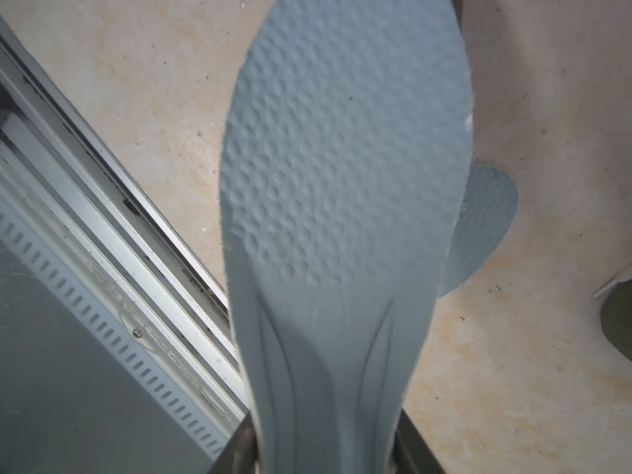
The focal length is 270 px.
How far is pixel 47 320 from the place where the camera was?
29.6cm

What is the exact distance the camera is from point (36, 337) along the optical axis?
303 mm

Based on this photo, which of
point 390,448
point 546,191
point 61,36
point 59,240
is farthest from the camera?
point 59,240

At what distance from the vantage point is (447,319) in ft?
0.757

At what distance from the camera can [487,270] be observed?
0.704 ft

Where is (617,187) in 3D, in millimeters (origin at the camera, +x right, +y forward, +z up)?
(219, 185, 34)

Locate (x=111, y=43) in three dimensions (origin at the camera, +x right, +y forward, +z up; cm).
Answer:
(-16.1, 22.3, 14.2)

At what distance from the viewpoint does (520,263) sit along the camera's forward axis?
209 mm

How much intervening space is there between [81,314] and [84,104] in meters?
0.195

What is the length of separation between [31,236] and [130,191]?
0.382ft

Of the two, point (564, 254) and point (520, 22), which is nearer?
point (520, 22)

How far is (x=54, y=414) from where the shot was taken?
13.05 inches

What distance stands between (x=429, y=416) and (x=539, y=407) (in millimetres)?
101

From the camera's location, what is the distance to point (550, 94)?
179mm

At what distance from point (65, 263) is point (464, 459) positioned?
45.2 cm

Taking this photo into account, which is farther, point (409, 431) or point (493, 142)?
point (493, 142)

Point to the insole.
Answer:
(342,185)

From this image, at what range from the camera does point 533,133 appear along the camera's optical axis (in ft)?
0.611
